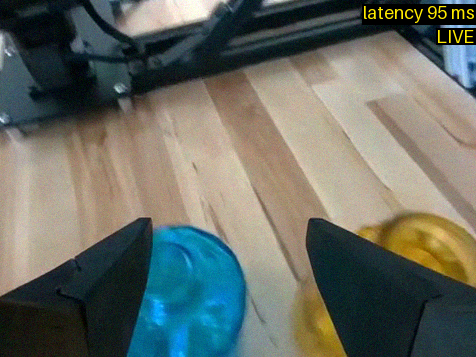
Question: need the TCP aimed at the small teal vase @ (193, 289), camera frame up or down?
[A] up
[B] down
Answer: [B] down

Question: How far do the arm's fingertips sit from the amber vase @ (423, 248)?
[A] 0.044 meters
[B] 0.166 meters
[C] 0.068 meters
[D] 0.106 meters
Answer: [C] 0.068 meters

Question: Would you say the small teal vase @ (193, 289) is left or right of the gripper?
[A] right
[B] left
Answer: [B] left

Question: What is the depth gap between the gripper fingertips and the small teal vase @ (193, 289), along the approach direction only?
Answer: 0.007 meters.

